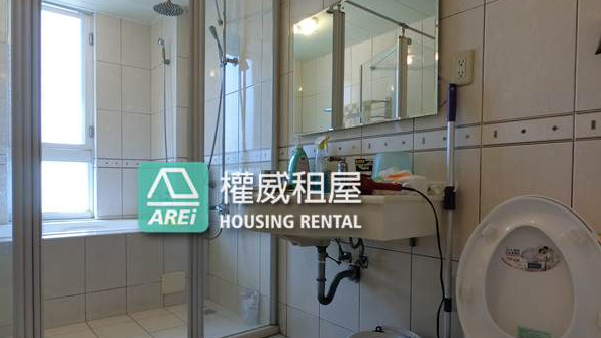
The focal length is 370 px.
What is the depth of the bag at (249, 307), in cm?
235.7
